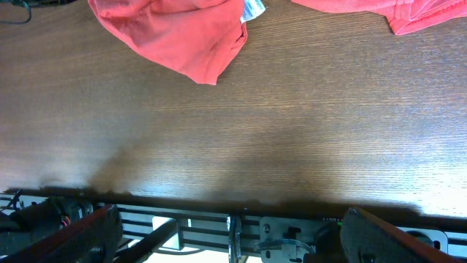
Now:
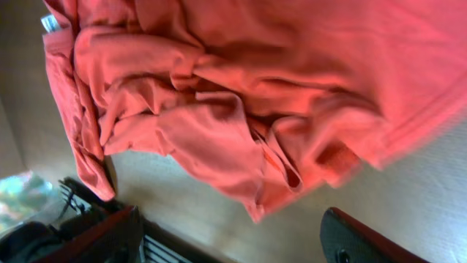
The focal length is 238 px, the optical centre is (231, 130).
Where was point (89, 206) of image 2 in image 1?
[45, 198]
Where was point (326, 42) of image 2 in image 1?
out of view
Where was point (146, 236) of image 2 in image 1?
[119, 205]
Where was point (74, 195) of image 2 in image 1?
[21, 197]
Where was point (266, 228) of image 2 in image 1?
[240, 143]
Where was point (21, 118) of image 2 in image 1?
out of view
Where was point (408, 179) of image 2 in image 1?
[328, 64]
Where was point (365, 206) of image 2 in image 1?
[308, 93]
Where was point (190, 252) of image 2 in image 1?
[169, 205]
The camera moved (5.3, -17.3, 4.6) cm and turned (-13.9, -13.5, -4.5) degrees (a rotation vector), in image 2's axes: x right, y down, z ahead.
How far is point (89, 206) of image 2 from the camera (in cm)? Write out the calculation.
Match in image 1: (45, 198)
Lens distortion: small
With the camera's turn undone = (45, 198) rotated by (13.9, 13.5, 4.5) degrees = (124, 123)
Disparity in y = 123 - 206 = -83 px
Pixels from centre = 123 - 130 = -7 px
Depth = (focal length * move down - pixels from centre * move ahead) / disparity = (238 * (-17.3) - (-7) * 4.6) / (-83) = (-4117.4 - (-32.2)) / (-83) = -4085.2 / (-83) = 49.2 cm
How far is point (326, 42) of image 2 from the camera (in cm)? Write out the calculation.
Match in image 1: out of view, so can't triangulate
Estimated depth ~ 18.9 cm
